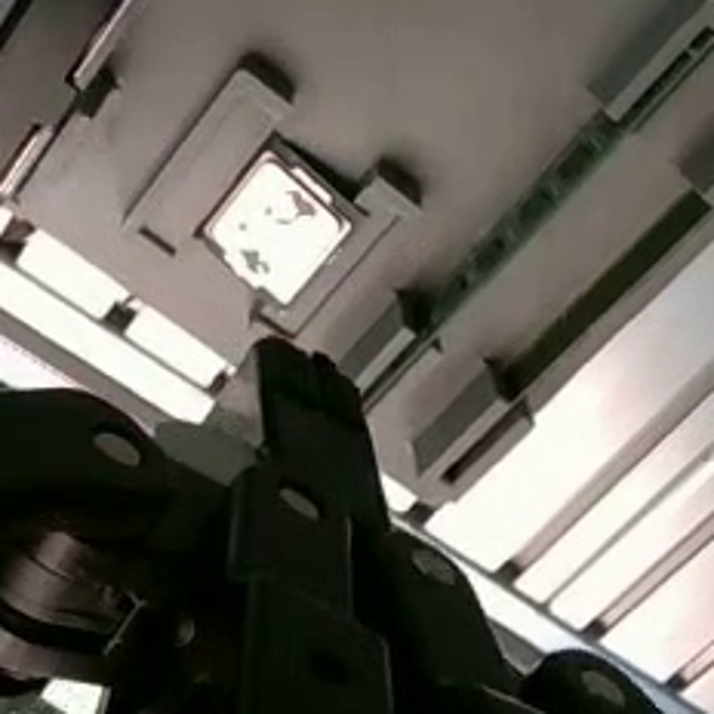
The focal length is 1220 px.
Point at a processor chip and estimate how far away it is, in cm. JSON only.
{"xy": [281, 226], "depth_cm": 34.5}
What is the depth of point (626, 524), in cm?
40.7
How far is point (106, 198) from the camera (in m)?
0.352
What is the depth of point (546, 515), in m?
0.408
